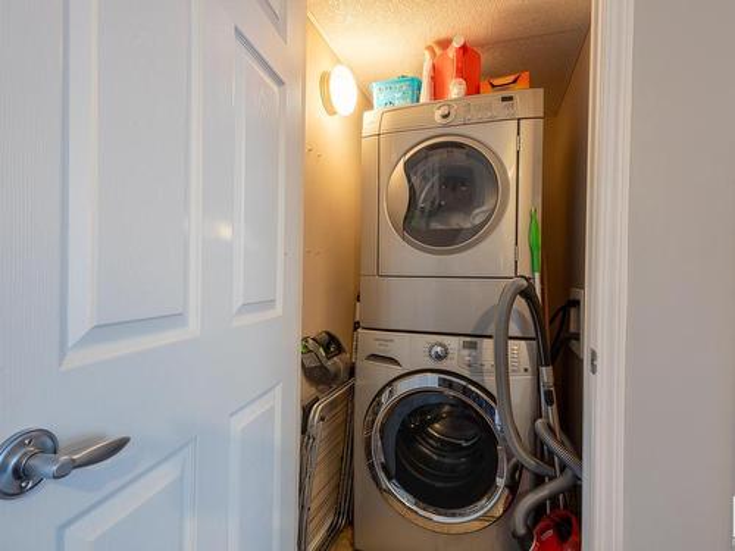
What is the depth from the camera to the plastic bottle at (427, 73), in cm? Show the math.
Edges: (429, 45), (426, 102)
True size across the line of sight ~ 24.8 cm
Size in the image = sqrt((429 - 426)**2 + (102 - 45)**2) = 57 px
Focal length ~ 380 px
Distance = focal length * true size / size in the image = 380 * 24.8 / 57 = 165.3 cm
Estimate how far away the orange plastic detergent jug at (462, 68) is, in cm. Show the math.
Edges: (446, 39), (446, 99)
True size across the line of sight ~ 25.3 cm
Size in the image = 99 - 39 = 60 px
Distance = focal length * true size / size in the image = 380 * 25.3 / 60 = 160.2 cm
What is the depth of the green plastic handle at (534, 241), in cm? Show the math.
Edges: (534, 208), (534, 274)
True size across the line of sight ~ 24.0 cm
Size in the image = 274 - 208 = 66 px
Distance = focal length * true size / size in the image = 380 * 24.0 / 66 = 138.2 cm
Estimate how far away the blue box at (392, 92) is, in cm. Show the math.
Edges: (371, 95), (421, 87)
True size across the line of sight ~ 22.9 cm
Size in the image = sqrt((421 - 371)**2 + (95 - 87)**2) = 51 px
Distance = focal length * true size / size in the image = 380 * 22.9 / 51 = 170.6 cm
